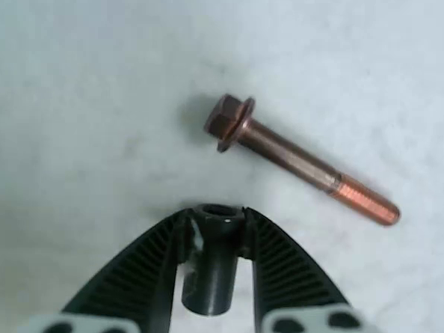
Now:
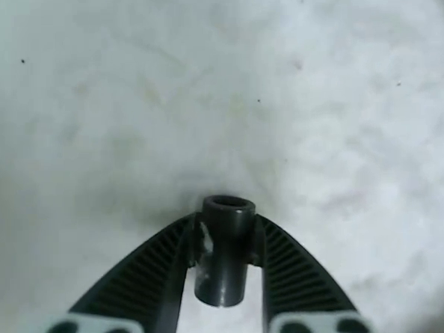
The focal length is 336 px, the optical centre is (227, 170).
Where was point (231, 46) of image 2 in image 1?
hidden
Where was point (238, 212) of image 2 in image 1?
moved
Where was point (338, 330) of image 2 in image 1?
on the gripper
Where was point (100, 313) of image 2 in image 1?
on the gripper
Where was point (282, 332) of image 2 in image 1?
on the gripper
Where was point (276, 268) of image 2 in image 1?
on the gripper
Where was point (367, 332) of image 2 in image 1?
on the gripper
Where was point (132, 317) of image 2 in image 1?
on the gripper
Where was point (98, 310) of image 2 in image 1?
on the gripper
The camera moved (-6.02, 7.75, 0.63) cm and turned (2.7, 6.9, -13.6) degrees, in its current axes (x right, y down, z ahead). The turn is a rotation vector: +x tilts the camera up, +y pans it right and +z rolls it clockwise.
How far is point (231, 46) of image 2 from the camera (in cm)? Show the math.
In image 1: hidden, so can't triangulate
Depth ≈ 10.9 cm
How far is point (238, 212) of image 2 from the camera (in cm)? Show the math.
In image 1: it moved, so can't triangulate
Depth ≈ 11.5 cm
